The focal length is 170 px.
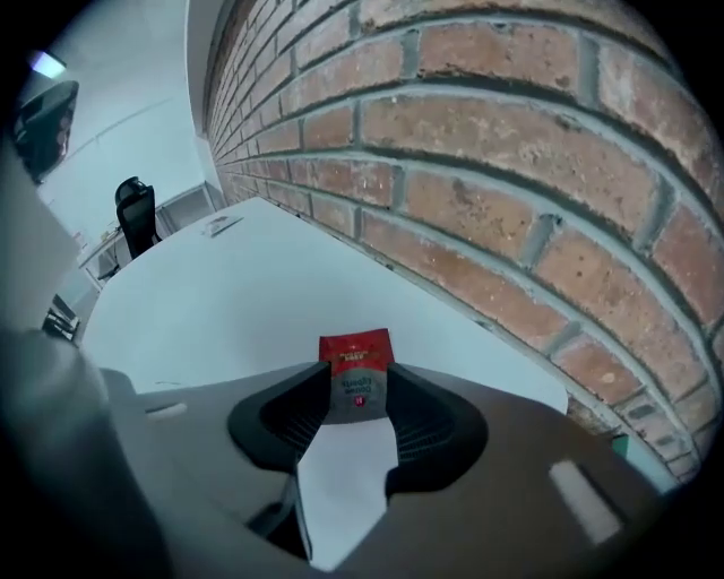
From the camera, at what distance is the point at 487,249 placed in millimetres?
102

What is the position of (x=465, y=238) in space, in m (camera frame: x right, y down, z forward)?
(0.077, -0.034, 0.111)

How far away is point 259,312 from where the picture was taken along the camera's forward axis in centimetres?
15.3

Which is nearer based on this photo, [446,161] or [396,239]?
[446,161]

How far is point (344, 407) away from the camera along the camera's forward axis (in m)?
0.094

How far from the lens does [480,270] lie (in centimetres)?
11.4

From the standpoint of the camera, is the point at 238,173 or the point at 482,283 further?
the point at 238,173

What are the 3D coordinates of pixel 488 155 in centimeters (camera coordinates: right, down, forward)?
(7.5, -7.7, 7.2)

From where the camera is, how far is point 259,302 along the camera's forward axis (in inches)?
6.38

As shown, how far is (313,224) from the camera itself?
0.904 feet

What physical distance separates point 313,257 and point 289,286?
5.5 centimetres

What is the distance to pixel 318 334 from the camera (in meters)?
0.138

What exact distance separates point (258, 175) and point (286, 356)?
1.589ft

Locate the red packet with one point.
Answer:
(355, 353)

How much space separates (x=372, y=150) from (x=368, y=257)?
117 mm

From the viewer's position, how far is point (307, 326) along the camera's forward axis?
14.4 cm

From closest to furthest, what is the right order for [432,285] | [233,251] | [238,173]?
[432,285] → [233,251] → [238,173]

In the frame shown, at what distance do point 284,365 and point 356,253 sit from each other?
151mm
